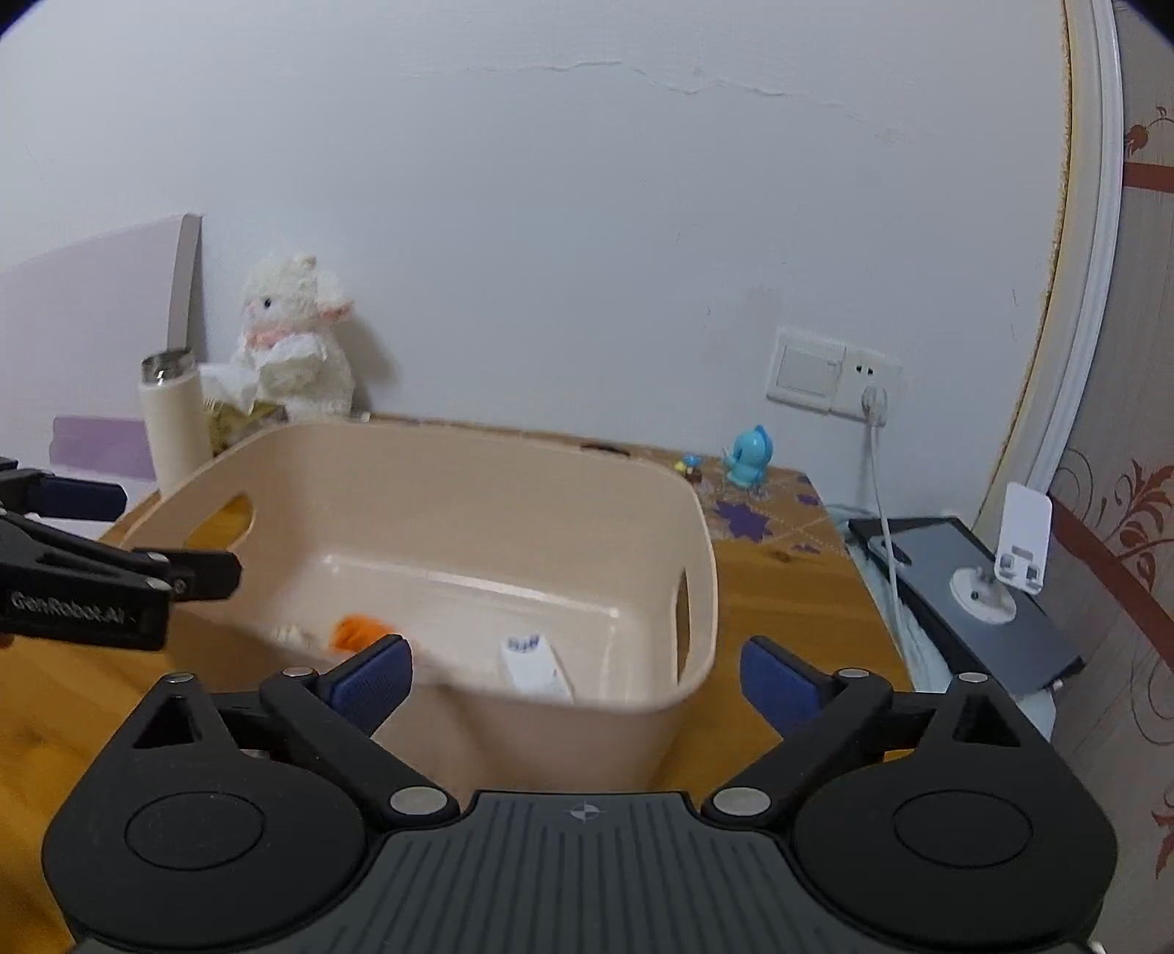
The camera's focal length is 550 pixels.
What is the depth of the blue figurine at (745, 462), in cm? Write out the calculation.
Real span ≈ 7.3 cm
Opposite edges: (738, 486), (758, 426)
Apparent span = √((758 - 738)² + (486 - 426)²) = 63 px
Distance = focal length × real span / apparent span = 550 × 7.3 / 63 = 63.7 cm
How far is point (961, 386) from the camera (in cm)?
60.1
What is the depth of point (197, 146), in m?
0.496
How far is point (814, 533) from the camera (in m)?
0.548
